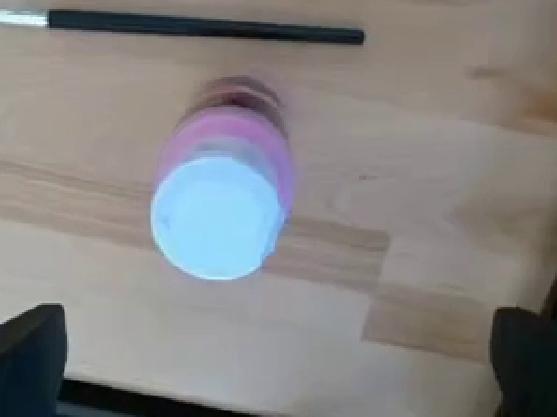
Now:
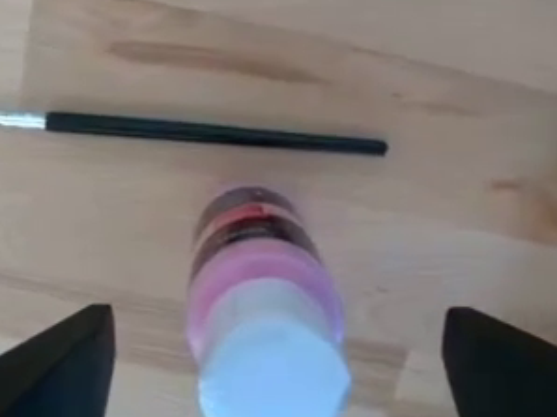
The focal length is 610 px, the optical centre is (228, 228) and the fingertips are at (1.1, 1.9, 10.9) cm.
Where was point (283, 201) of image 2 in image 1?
[261, 87]
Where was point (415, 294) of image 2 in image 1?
[396, 181]
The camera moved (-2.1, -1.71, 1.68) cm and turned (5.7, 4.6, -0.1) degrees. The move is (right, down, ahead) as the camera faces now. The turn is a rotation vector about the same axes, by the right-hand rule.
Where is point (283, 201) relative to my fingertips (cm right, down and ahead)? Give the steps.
In image 1: (261, 87)
Lens distortion: small
With the camera's turn undone = (261, 87) rotated by (-5.7, -4.6, 0.1) degrees = (212, 150)
Disparity in x = 212 − 283 = -71 px
Pixels from centre = 212 − 228 = -16 px
Depth = (focal length × move right − pixels from centre × move ahead) / disparity = (610 × (-2.1) − (-16) × 1.68) / (-71) = (-1281 − (-26.88)) / (-71) = -1254.12 / (-71) = 17.7 cm
Right of the camera = (x − centre x) × depth / focal length = (283 − 228) × 17.7 / 610 = 1.6 cm
Down from the camera = (y − centre y) × depth / focal length = (201 − 228) × 17.7 / 610 = -0.8 cm
Offset = (right, down, depth) − fingertips = (1.6, -0.8, 17.7) − (1.1, 1.9, 10.9) = (0.5, -2.7, 6.8) cm
Between the fingers? no
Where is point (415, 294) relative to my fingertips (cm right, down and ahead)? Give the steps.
In image 1: (396, 181)
Lens distortion: small
With the camera's turn undone = (396, 181) rotated by (-5.7, -4.6, 0.1) degrees = (344, 242)
Disparity in x = 344 − 415 = -71 px
Pixels from centre = 344 − 228 = 116 px
Depth = (focal length × move right − pixels from centre × move ahead) / disparity = (610 × (-2.1) − 116 × 1.68) / (-71) = (-1281 − 194.88) / (-71) = -1475.88 / (-71) = 20.8 cm
Right of the camera = (x − centre x) × depth / focal length = (415 − 228) × 20.8 / 610 = 6.4 cm
Down from the camera = (y − centre y) × depth / focal length = (294 − 228) × 20.8 / 610 = 2.3 cm
Offset = (right, down, depth) − fingertips = (6.4, 2.3, 20.8) − (1.1, 1.9, 10.9) = (5.3, 0.4, 9.9) cm
Between the fingers? no
